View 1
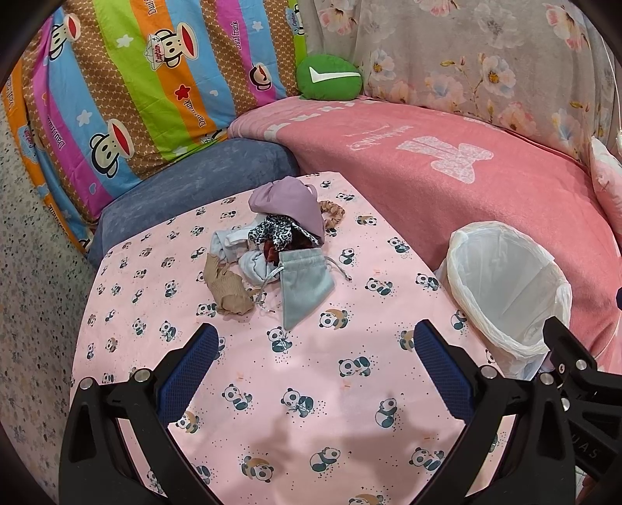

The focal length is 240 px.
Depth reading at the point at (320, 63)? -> 37.7 in
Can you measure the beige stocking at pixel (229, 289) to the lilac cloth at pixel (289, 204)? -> 5.3 in
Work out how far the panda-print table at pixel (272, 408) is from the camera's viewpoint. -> 8.4 in
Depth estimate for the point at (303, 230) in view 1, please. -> 11.2 in
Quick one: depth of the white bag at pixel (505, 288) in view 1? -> 14.9 in
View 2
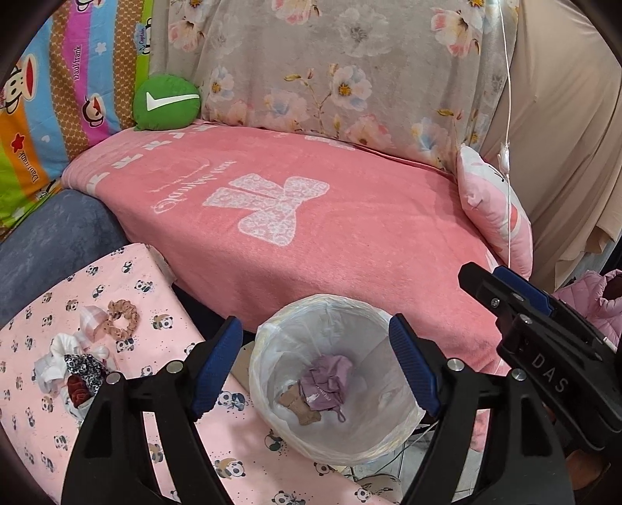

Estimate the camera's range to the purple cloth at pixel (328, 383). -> 17.1 in
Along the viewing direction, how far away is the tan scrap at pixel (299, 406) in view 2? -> 16.4 in
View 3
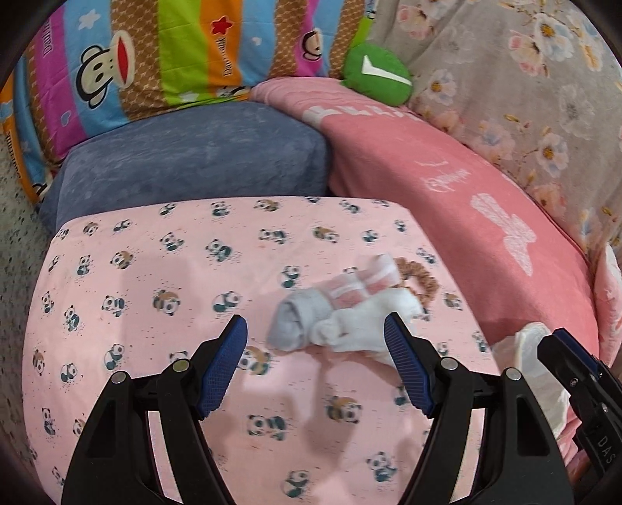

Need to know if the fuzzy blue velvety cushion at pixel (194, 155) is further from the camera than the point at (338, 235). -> yes
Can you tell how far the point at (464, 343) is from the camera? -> 10.5 in
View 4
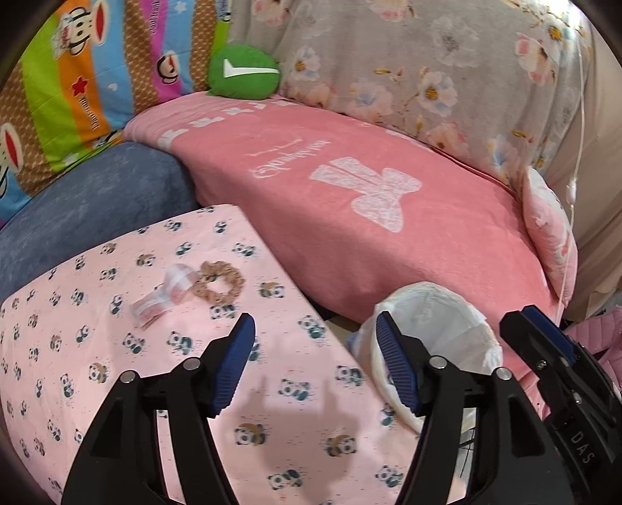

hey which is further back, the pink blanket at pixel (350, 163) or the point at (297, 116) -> the point at (297, 116)
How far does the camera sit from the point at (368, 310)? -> 18.6 in
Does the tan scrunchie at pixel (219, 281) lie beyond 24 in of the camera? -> no
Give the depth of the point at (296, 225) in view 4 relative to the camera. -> 17.8 in
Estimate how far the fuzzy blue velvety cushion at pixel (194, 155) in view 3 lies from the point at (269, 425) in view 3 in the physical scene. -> 19.1 in
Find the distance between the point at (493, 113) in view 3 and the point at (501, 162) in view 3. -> 8.6 in
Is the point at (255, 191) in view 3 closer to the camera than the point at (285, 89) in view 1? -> yes
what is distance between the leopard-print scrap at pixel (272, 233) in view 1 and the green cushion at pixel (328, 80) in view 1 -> 44.2 in
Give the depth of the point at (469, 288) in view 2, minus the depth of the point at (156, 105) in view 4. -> -21.1 in
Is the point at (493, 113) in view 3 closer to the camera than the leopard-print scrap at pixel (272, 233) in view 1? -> no
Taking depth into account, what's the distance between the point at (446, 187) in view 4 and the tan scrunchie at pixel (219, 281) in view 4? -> 24.4 in
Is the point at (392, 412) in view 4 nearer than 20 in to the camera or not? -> yes
